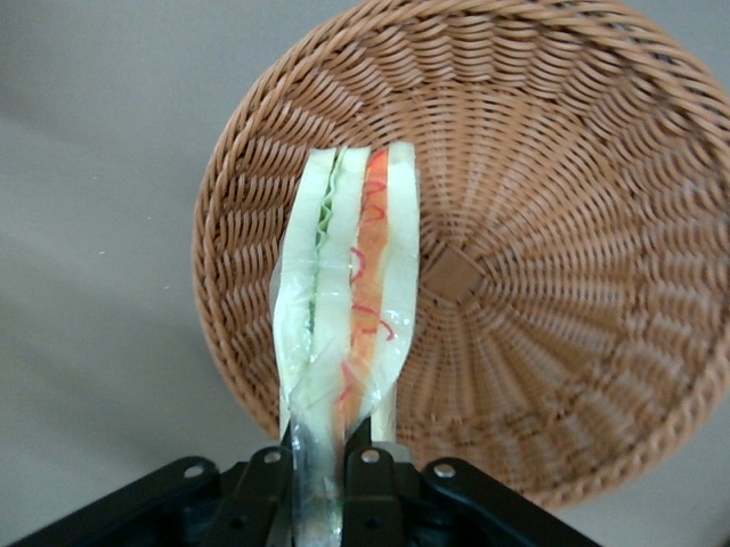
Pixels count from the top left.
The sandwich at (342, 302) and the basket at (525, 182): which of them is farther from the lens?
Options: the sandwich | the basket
the basket
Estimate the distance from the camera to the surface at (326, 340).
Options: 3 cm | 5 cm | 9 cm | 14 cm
14 cm
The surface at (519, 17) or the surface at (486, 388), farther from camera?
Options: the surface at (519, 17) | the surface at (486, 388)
the surface at (486, 388)
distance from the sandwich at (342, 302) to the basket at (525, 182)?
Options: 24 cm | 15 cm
15 cm
